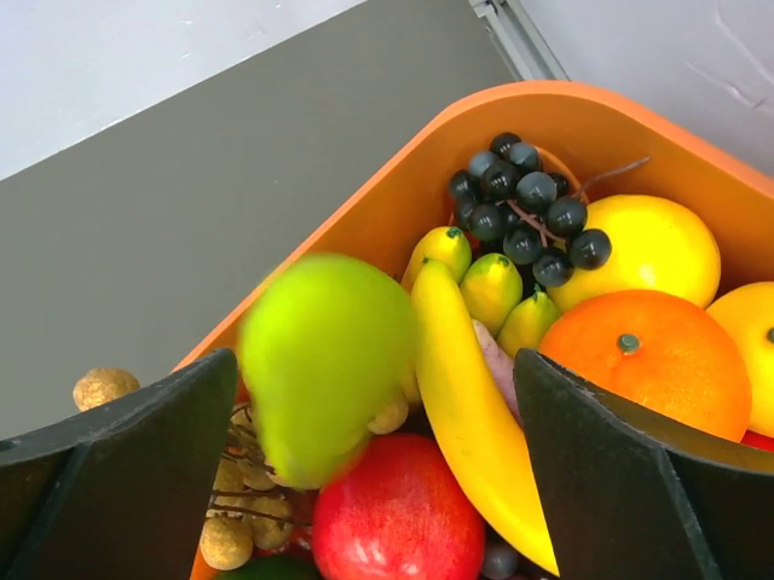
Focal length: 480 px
### Looking at this frame, how far are the fingertips from the banana located at (466, 411)?
7.0 cm.

